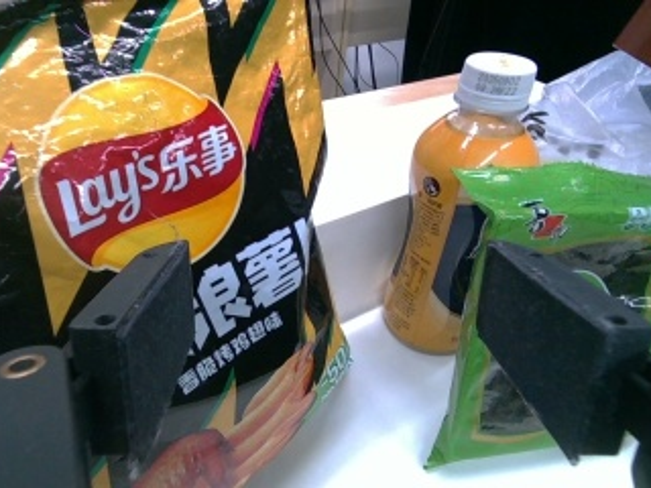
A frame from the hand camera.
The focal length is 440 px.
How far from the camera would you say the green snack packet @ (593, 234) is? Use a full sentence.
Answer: The distance from the camera to the green snack packet @ (593, 234) is 0.183 meters.
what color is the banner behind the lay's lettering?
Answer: red
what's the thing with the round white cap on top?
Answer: it's a plastic bottle of orange-coloured drink.
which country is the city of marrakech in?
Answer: marrakech is in morocco.
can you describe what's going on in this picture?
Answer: some packaged snacks and a drink are sitting on a white surface, seen from just behind a pair of black gripper fingers. there's a big bag on the left and a smaller packet on the right. some cables and crinkled clear plastic show in the background.
